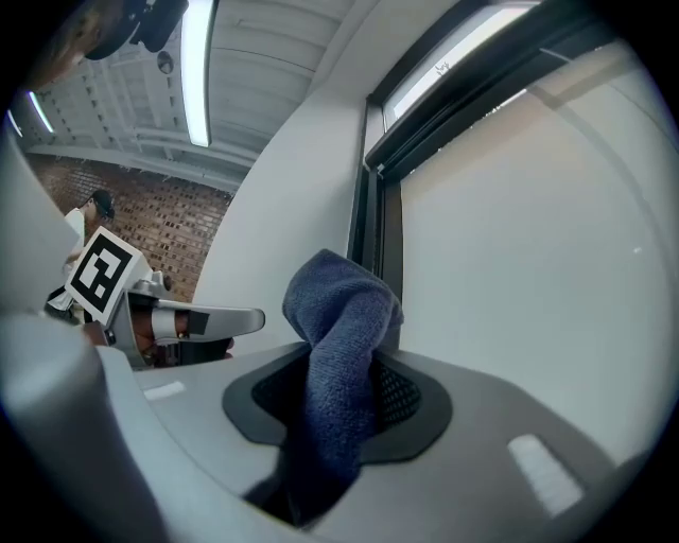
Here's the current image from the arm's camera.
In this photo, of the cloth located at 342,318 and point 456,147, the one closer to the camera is the cloth located at 342,318.
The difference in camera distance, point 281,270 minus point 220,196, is -118.8cm.
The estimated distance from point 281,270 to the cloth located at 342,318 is 24.4cm.
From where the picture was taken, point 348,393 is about 7.1cm away.
